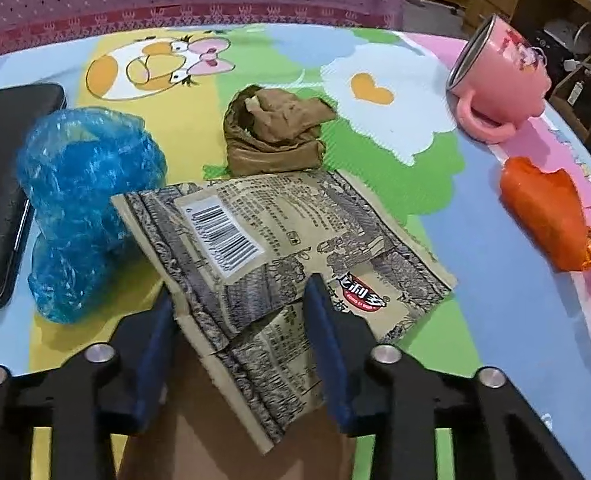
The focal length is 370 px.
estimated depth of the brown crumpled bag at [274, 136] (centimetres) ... 16
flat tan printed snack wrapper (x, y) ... [277, 257]
